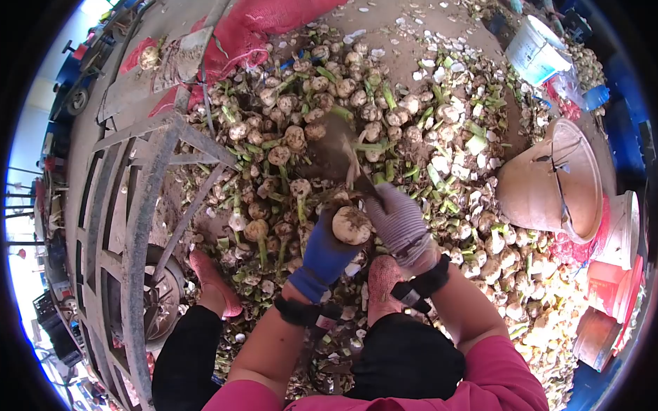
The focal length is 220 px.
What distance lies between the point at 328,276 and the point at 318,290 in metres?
0.026

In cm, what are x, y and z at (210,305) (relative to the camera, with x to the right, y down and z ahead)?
(-30.3, 25.0, 44.2)

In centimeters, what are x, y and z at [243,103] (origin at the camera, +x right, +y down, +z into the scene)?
(-28.3, -33.9, 61.2)

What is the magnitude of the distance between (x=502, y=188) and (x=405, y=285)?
43.0cm

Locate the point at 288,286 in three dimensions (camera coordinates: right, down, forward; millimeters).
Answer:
(-62, 121, 302)

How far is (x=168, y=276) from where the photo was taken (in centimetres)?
52.1

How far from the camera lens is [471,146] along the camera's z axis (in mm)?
491

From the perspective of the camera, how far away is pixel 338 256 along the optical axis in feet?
1.001

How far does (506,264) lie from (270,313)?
54.5cm

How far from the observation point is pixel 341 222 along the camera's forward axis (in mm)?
305

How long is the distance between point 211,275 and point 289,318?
0.363m

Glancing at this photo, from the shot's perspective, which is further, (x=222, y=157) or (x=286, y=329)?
(x=222, y=157)

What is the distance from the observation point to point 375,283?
1.615 ft

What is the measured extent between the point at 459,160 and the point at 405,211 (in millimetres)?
355

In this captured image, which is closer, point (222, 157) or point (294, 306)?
point (294, 306)

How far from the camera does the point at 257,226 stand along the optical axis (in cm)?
51.2

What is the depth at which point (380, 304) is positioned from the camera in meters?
0.472

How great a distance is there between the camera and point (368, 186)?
1.017ft

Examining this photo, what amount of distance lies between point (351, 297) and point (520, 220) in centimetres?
50.7

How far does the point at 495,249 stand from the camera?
41.1 centimetres
